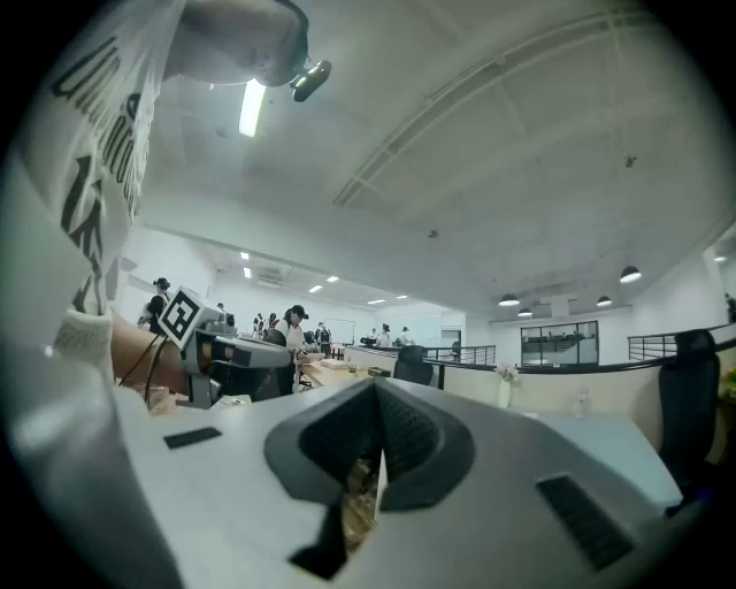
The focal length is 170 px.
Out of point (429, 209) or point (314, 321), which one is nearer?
point (429, 209)

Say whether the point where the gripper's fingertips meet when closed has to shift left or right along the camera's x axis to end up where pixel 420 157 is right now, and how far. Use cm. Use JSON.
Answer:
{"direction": "right", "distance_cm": 61.1}

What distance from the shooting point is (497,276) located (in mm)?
4632

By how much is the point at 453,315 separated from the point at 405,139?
220.13 inches

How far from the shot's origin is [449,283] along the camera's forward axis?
4.349 metres

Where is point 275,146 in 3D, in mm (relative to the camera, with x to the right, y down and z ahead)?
(-1323, -1885, 1674)

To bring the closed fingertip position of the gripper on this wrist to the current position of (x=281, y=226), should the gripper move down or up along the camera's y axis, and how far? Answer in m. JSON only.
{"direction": "up", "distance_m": 1.021}

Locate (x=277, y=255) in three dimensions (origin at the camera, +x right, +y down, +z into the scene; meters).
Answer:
(-1.391, -0.486, 2.212)

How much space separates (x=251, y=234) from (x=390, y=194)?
225.1cm

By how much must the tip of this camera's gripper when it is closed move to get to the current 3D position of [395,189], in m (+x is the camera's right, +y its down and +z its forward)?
(0.310, -1.700, 2.456)

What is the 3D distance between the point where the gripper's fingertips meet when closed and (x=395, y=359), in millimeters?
1832

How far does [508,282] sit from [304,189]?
6.135 metres

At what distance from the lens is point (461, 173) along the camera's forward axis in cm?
212.3

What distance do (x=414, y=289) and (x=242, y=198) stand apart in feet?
11.905

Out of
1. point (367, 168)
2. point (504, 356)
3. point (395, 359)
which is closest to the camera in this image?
point (395, 359)

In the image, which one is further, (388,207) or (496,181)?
(388,207)

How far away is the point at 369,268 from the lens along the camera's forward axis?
3169mm

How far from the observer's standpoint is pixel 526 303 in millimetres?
5184

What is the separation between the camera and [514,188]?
210.1 cm

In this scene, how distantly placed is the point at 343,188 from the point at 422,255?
221.7cm

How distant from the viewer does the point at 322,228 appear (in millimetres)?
2673

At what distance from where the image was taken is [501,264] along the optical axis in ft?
13.384

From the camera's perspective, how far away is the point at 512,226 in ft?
9.443

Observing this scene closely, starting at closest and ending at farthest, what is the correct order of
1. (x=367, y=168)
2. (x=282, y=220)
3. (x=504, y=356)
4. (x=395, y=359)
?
(x=395, y=359)
(x=367, y=168)
(x=282, y=220)
(x=504, y=356)

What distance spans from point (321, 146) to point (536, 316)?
8328 mm

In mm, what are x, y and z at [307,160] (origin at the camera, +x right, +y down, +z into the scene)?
(-947, -1790, 1951)

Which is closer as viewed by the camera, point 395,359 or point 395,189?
point 395,359
